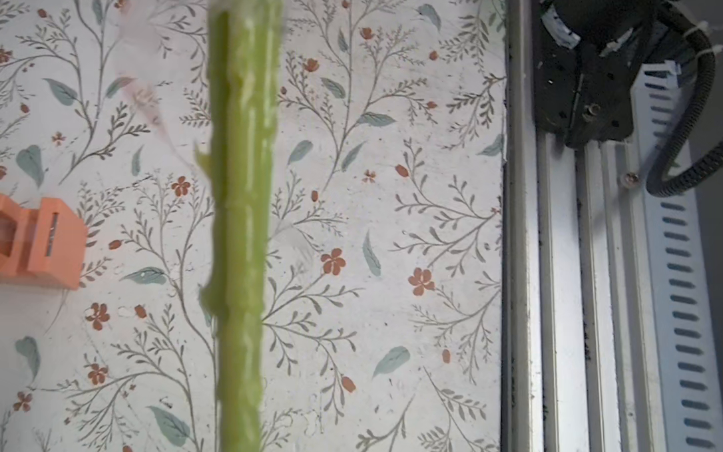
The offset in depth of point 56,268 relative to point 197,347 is -5 cm.
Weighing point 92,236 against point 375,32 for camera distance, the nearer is point 92,236.
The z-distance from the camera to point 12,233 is 22 cm.
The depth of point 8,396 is 24 cm.
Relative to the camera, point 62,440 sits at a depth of 24 cm.
